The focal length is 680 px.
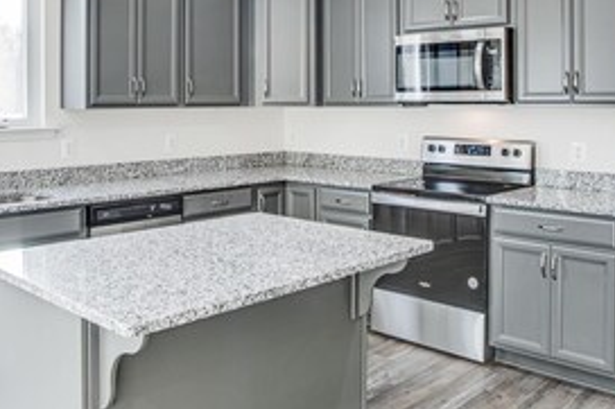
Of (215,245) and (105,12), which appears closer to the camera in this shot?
(215,245)

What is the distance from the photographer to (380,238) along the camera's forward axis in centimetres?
266

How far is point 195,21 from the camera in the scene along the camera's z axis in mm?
4529

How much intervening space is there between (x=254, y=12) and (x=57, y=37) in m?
1.40

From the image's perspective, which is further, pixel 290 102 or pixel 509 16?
pixel 290 102

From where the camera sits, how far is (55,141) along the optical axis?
4222 mm

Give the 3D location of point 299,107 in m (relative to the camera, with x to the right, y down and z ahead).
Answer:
(-0.07, -0.78, 5.32)

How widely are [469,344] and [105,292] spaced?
2630mm

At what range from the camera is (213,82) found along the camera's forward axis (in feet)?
15.4

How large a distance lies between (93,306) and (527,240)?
2.57 meters

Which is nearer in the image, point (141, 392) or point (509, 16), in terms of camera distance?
point (141, 392)

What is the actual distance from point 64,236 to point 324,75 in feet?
7.23

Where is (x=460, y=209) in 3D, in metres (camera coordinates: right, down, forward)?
(0.85, 0.01, 3.90)

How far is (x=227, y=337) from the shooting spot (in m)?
2.30

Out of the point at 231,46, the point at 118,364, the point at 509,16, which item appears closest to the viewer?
the point at 118,364

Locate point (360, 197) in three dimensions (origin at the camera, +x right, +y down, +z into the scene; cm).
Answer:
(33, -6, 443)

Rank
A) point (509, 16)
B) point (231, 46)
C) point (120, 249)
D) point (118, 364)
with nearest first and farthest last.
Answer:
1. point (118, 364)
2. point (120, 249)
3. point (509, 16)
4. point (231, 46)

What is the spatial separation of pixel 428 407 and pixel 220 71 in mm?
2565

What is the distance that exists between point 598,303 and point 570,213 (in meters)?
0.46

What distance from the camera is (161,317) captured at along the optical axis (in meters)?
1.72

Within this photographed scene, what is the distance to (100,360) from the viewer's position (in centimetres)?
192

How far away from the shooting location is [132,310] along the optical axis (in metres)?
1.74

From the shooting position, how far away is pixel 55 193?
3933 millimetres
